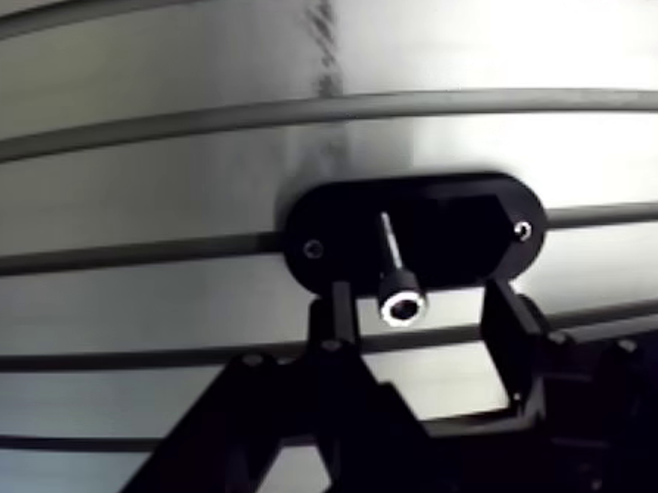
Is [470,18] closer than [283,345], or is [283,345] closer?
[470,18]

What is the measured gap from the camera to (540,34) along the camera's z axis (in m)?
0.196

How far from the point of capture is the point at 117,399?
24.5 centimetres

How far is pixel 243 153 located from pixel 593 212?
0.496ft

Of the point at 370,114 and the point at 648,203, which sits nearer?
the point at 370,114

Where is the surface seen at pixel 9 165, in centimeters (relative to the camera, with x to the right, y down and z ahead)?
(-13.0, -3.3, 20.3)

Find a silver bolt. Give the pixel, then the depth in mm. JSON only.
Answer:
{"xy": [398, 292], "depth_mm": 172}

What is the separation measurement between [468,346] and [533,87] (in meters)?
0.115

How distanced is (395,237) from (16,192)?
153mm

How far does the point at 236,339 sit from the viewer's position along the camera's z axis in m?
0.236

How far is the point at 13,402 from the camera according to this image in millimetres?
244

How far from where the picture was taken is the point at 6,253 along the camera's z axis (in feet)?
0.708

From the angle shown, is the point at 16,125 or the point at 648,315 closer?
the point at 16,125

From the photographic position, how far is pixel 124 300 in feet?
0.746

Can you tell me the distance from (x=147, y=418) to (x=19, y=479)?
101 millimetres

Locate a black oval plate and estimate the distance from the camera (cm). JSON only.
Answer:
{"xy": [415, 230], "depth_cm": 21.3}

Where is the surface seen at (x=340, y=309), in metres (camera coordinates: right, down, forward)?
(0.003, 0.018, 0.157)

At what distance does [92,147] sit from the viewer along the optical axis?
0.672ft

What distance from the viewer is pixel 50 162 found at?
204mm
